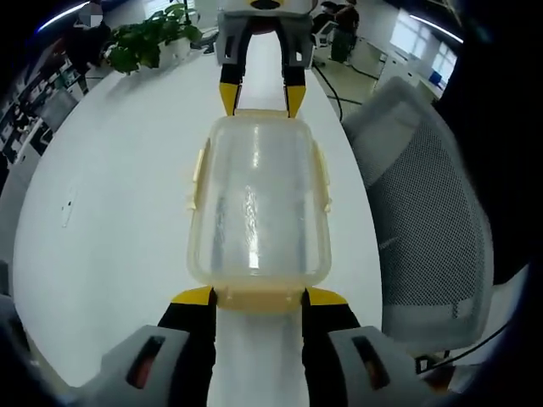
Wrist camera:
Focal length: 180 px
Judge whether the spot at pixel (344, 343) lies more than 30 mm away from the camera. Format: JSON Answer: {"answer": true}
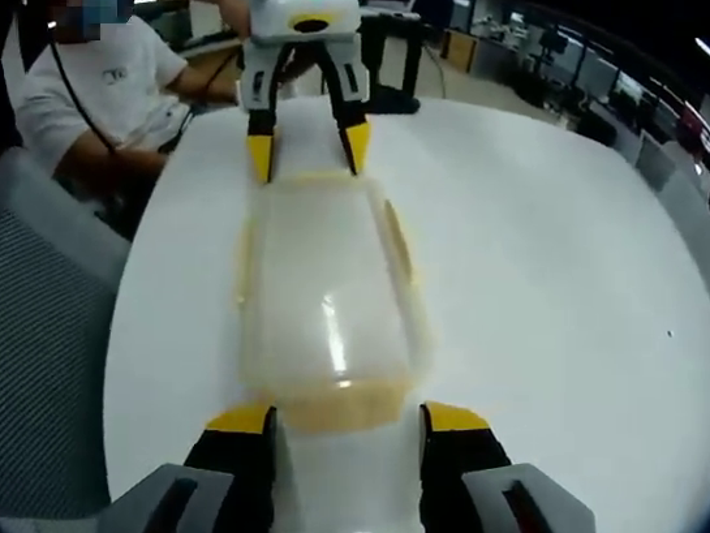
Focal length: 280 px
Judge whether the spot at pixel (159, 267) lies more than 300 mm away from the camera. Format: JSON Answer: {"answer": false}
